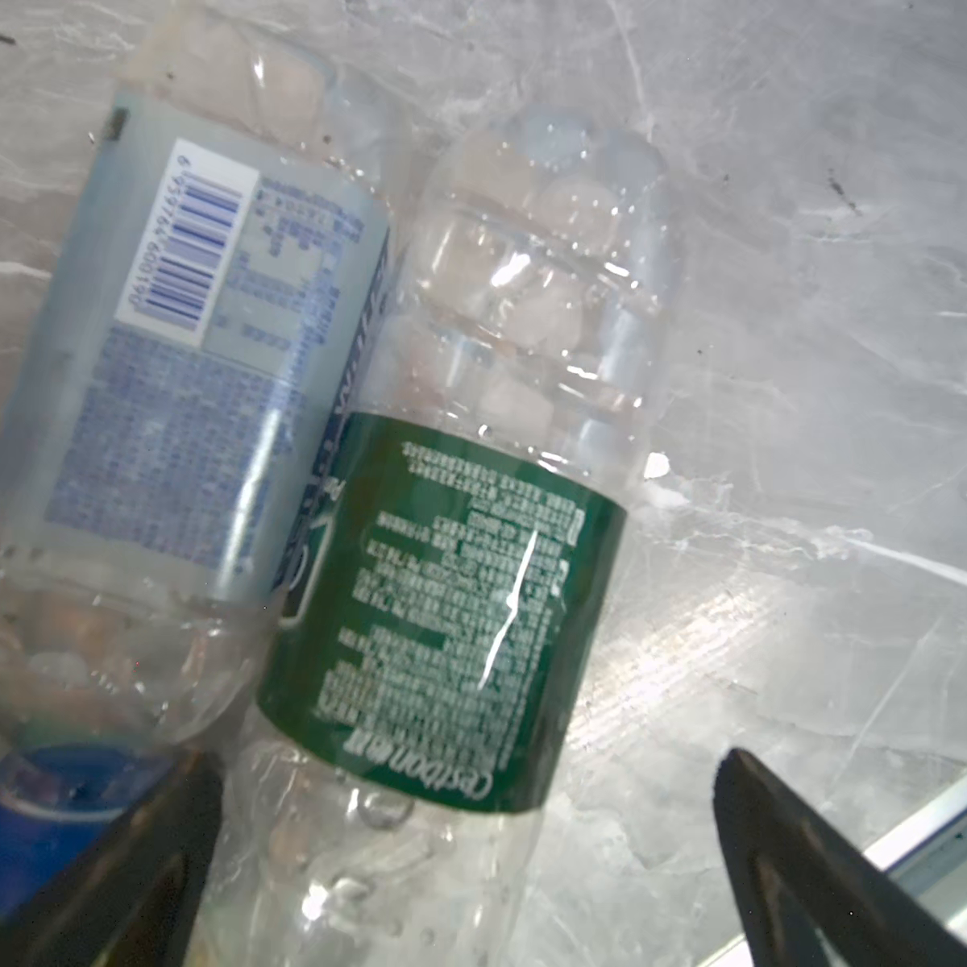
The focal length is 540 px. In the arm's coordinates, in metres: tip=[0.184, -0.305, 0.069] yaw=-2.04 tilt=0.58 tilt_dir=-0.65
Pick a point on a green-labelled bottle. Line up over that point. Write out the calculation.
Green-labelled bottle: pixel (470, 569)
Spot straight below the gripper: (465, 788)
Error right in the picture ≈ 0.000 m
Error up in the picture ≈ 0.036 m
Picture right, in the arm's axes = (cos(yaw), sin(yaw)) = (cos(-2.04), sin(-2.04)) = (-0.452, -0.892)
Picture up, in the arm's axes = (-sin(yaw), cos(yaw)) = (0.892, -0.452)
Move = error right × picture right + error up × picture up = 0.000 × (-0.452, -0.892) + 0.036 × (0.892, -0.452) = (0.032, -0.016) m
New position = tip + move = (0.184, -0.305) + (0.032, -0.016) = (0.216, -0.321) m
Distance to move = √(0.032² + (-0.016)²) = 0.036 m
Lined up before the move (within 0.02 m)? 0.036 ≥ 0.02, so no
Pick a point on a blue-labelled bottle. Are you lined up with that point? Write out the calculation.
Blue-labelled bottle: pixel (186, 375)
Spot straight below the gripper: (465, 788)
Error right in the picture ≈ -0.049 m
Error up in the picture ≈ 0.067 m
Picture right, in the arm's axes = (cos(yaw), sin(yaw)) = (cos(-2.04), sin(-2.04)) = (-0.452, -0.892)
Picture up, in the arm's axes = (-sin(yaw), cos(yaw)) = (0.892, -0.452)
Move = error right × picture right + error up × picture up = -0.049 × (-0.452, -0.892) + 0.067 × (0.892, -0.452) = (0.082, 0.013) m
New position = tip + move = (0.184, -0.305) + (0.082, 0.013) = (0.266, -0.292) m
Distance to move = √(0.082² + 0.013²) = 0.083 m
Lined up (within 0.02 m)? 0.083 ≥ 0.02, so no
